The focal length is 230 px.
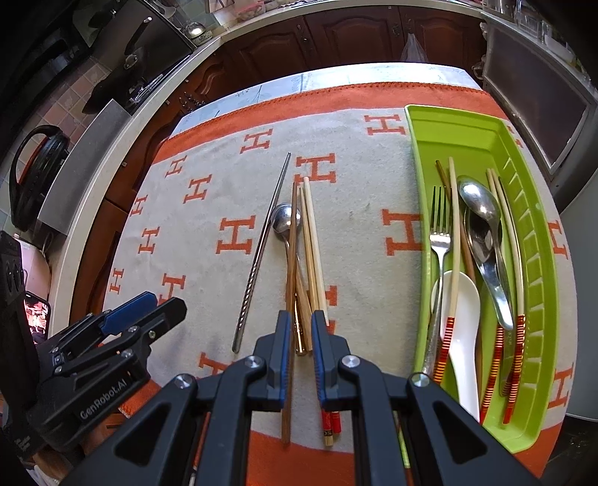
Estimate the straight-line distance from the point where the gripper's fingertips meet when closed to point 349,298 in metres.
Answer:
0.062

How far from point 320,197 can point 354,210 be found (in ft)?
0.124

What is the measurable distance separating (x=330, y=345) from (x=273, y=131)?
0.962 ft

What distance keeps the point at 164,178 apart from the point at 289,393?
1.299ft

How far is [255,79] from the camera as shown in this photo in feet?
2.600

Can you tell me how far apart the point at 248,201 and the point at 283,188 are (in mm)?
43

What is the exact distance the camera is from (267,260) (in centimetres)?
21.4

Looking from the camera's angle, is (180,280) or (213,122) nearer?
(180,280)

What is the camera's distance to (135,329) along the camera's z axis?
0.344 feet

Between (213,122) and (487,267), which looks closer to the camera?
(487,267)

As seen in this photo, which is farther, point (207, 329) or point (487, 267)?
point (207, 329)

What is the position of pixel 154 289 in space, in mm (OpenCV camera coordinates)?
(-192, 42, 256)

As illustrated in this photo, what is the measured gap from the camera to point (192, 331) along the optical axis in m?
0.215

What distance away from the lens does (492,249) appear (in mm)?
138

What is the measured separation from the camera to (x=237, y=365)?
7.6cm

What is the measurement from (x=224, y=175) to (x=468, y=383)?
34.0 centimetres

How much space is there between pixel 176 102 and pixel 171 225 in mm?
492

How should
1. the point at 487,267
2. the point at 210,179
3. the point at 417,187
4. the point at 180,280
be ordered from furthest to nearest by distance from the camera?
the point at 210,179
the point at 180,280
the point at 417,187
the point at 487,267

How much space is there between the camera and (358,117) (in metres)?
0.246

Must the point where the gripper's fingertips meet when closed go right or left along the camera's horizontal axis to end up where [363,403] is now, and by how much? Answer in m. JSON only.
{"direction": "right", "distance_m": 0.018}

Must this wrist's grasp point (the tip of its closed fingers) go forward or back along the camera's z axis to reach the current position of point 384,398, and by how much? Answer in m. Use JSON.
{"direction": "back", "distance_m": 0.071}

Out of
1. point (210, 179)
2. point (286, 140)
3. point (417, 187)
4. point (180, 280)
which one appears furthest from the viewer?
point (210, 179)

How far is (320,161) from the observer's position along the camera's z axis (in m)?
0.237

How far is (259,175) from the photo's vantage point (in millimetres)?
259

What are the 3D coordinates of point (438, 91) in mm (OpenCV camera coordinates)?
(207, -248, 225)

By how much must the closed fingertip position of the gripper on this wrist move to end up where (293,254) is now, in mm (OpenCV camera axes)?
(-7, -39, 68)

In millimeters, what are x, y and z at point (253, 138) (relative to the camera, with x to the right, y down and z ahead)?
(-67, -172, 293)
